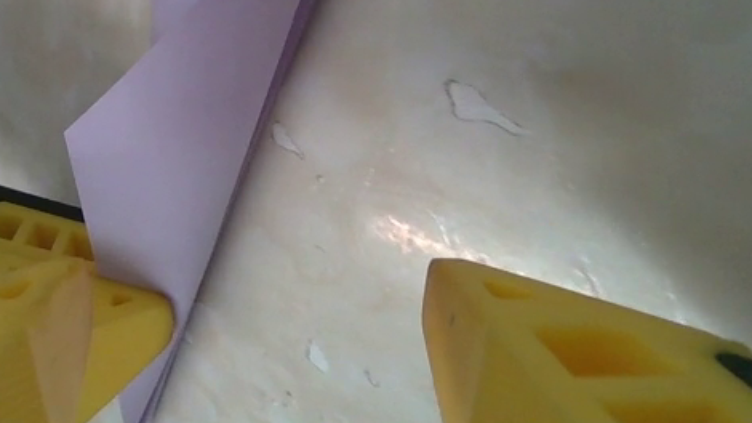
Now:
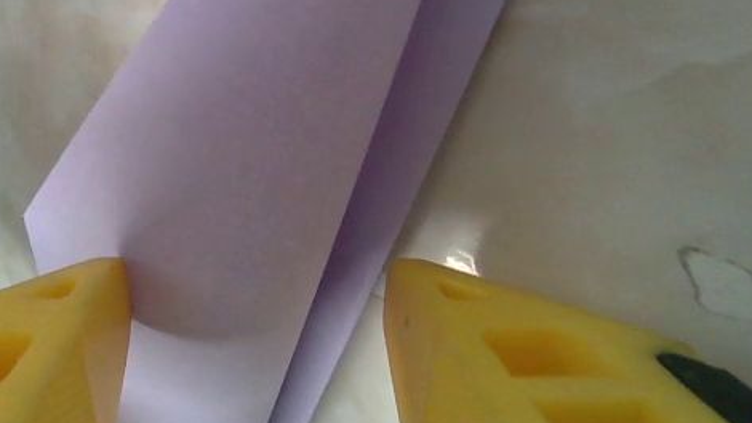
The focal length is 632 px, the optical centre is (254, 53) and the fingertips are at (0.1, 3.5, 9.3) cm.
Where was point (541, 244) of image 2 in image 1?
[369, 90]
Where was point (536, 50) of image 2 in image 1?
out of view
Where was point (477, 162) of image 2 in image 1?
[332, 39]
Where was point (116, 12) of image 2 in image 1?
out of view
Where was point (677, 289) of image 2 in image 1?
[443, 107]
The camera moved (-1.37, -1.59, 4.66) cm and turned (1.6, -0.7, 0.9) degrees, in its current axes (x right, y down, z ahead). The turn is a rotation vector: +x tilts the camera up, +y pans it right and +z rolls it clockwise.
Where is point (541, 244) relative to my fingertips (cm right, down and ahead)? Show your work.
Same point in image 1: (369, 90)
Lens distortion: small
Without the rotation = (369, 90) rotated by (-1.6, 0.7, -0.9) degrees = (378, 106)
Parallax in x = 378 - 541 = -163 px
Pixels from centre = 378 - 254 = 124 px
Depth = (focal length * move right - pixels from centre * move ahead) / parallax = (632 * (-1.37) - 124 * 4.66) / (-163) = (-865.84 - 577.84) / (-163) = -1443.68 / (-163) = 8.9 cm
Right of the camera = (x - centre x) * depth / focal length = (541 - 254) * 8.9 / 632 = 4.0 cm
Down from the camera = (y - centre y) * depth / focal length = (244 - 53) * 8.9 / 632 = 2.7 cm
Offset = (right, down, depth) - fingertips = (4.0, 2.7, 8.9) - (0.1, 3.5, 9.3) = (3.9, -0.8, -0.4) cm
Between the fingers? maybe
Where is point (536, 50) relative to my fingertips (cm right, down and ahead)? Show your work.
Same point in image 1: out of view, so can't triangulate
Estimated depth: about 8.9 cm
Right of the camera = (x - centre x) * depth / focal length = (536 - 254) * 8.9 / 632 = 4.0 cm
Down from the camera = (y - centre y) * depth / focal length = (50 - 53) * 8.9 / 632 = 0.0 cm
Offset = (right, down, depth) - fingertips = (4.0, 0.0, 8.9) - (0.1, 3.5, 9.3) = (3.9, -3.5, -0.4) cm
Between the fingers? no
